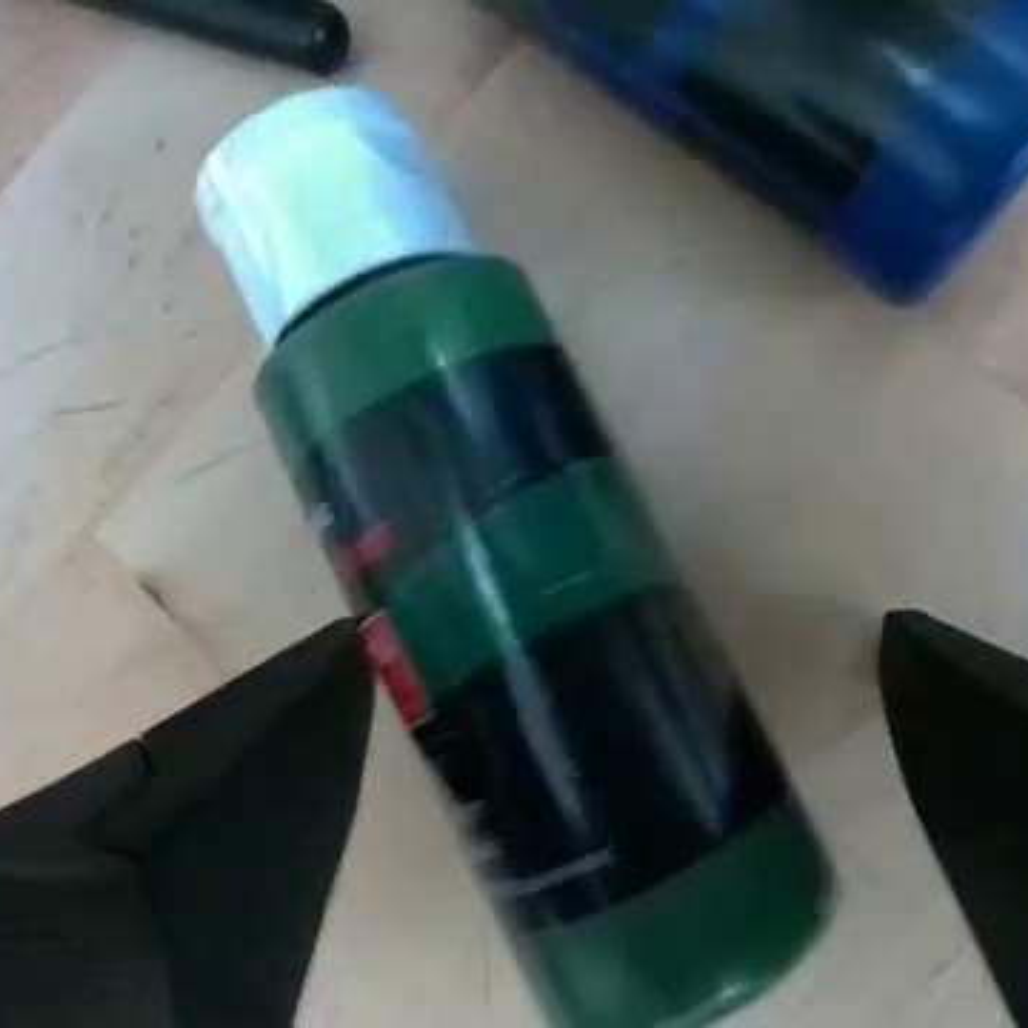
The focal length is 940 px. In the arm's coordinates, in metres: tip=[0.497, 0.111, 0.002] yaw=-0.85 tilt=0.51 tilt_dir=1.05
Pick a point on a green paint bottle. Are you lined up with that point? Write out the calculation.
Green paint bottle: at (546, 652)
Where the gripper would land: (647, 664)
Gap right in the image ≈ -0.007 m
Gap up in the image ≈ 0.002 m
Image right, in the arm's axes = (cos(yaw), sin(yaw)) = (cos(-0.85), sin(-0.85)) = (0.660, -0.751)
Image up, in the arm's axes = (-sin(yaw), cos(yaw)) = (0.751, 0.660)
Move = gap right × image right + gap up × image up = -0.007 × (0.660, -0.751) + 0.002 × (0.751, 0.660) = (-0.003, 0.007) m
Goal = tip + move = (0.497, 0.111) + (-0.003, 0.007) = (0.494, 0.118) m
Length of the move = √((-0.003)² + 0.007²) = 0.008 m
Lined up (within 0.02 m)? 0.008 < 0.02, so yes
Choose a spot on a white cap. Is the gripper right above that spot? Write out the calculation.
White cap: at (324, 204)
Where the gripper would land: (647, 664)
Gap right in the image ≈ -0.030 m
Gap up in the image ≈ 0.046 m
Image right, in the arm's axes = (cos(yaw), sin(yaw)) = (cos(-0.85), sin(-0.85)) = (0.660, -0.751)
Image up, in the arm's axes = (-sin(yaw), cos(yaw)) = (0.751, 0.660)
Move = gap right × image right + gap up × image up = -0.030 × (0.660, -0.751) + 0.046 × (0.751, 0.660) = (0.015, 0.053) m
Goal = tip + move = (0.497, 0.111) + (0.015, 0.053) = (0.512, 0.164) m
Length of the move = √(0.015² + 0.053²) = 0.055 m
Lined up (within 0.02 m)? 0.055 ≥ 0.02, so no
